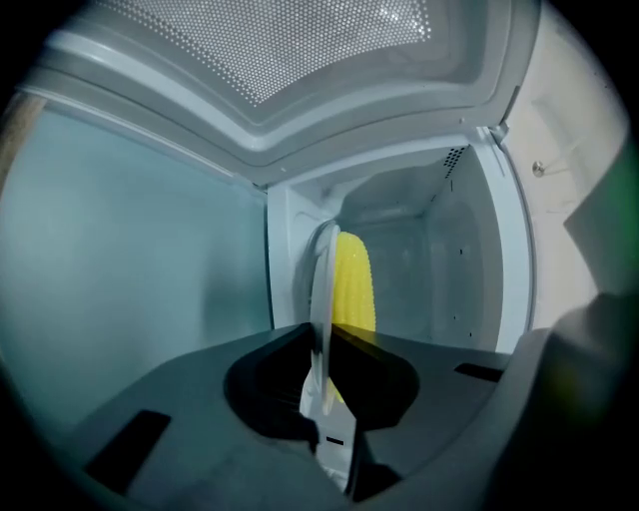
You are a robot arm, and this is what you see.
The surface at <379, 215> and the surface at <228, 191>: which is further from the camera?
The surface at <379, 215>.
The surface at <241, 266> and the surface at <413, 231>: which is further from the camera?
The surface at <413, 231>.
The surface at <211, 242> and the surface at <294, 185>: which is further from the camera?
The surface at <294, 185>.
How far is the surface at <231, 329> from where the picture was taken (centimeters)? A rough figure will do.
12 centimetres.
